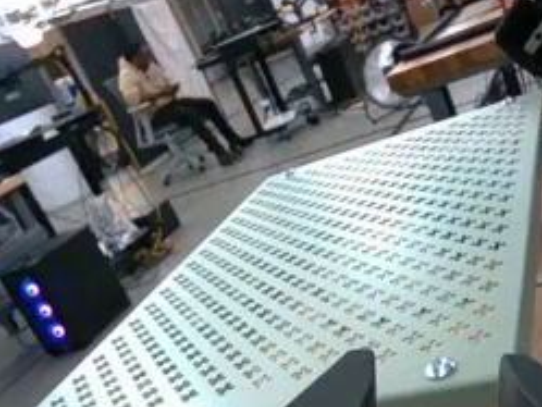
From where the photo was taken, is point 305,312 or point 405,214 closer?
point 305,312

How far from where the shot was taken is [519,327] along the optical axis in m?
0.209

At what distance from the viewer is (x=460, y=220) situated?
0.308 m

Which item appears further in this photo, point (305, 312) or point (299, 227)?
point (299, 227)

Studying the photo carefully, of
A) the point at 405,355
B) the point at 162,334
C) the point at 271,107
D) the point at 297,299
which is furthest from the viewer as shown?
the point at 271,107

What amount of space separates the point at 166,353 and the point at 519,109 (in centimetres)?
26.6

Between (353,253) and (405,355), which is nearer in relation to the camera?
(405,355)

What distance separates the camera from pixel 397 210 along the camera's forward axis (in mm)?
359

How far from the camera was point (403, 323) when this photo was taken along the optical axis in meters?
0.242

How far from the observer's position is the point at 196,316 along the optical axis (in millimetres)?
344

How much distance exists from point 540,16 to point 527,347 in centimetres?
40.5

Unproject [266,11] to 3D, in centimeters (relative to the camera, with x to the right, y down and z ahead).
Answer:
(-0.4, -137.3, 530.9)

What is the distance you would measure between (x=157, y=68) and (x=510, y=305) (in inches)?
199.54

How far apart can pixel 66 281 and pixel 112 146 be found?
5.448ft

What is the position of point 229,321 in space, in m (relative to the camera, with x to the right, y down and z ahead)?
(-0.017, 0.053, 0.319)

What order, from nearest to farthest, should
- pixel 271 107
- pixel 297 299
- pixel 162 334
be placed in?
pixel 297 299 → pixel 162 334 → pixel 271 107

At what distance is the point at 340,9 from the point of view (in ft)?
16.826

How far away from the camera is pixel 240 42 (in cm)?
529.8

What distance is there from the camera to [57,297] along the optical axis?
353.9cm

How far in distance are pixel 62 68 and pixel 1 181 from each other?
1146mm

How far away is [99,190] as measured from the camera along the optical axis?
4.619 meters

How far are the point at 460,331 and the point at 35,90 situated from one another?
4251mm

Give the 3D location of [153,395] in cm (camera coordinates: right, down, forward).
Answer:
(-4.5, 7.5, 28.1)
